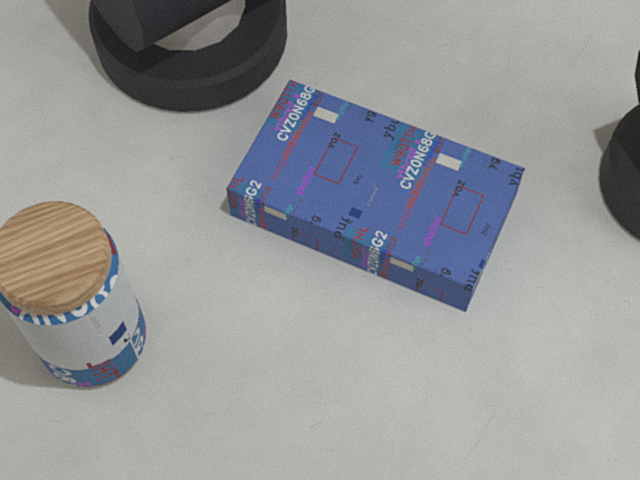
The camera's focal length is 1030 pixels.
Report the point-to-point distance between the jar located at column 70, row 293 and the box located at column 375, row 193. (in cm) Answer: About 21.2 cm.
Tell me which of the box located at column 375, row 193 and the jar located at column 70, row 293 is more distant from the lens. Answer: The box.
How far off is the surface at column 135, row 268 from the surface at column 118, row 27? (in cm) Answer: About 15.9 cm.
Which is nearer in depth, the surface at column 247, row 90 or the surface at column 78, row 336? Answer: The surface at column 78, row 336.
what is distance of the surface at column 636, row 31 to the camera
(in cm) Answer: About 75.3 cm.
